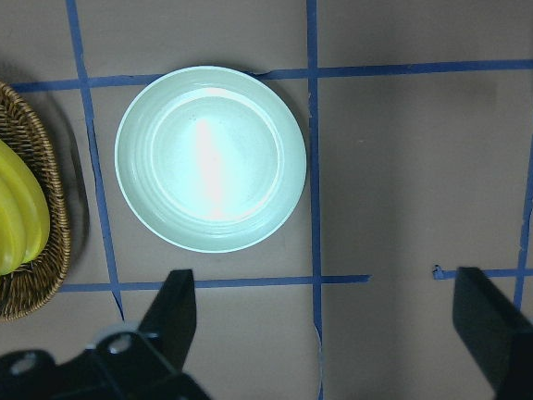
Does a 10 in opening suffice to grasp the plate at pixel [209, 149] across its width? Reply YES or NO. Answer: YES
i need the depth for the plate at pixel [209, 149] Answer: 18.1 in
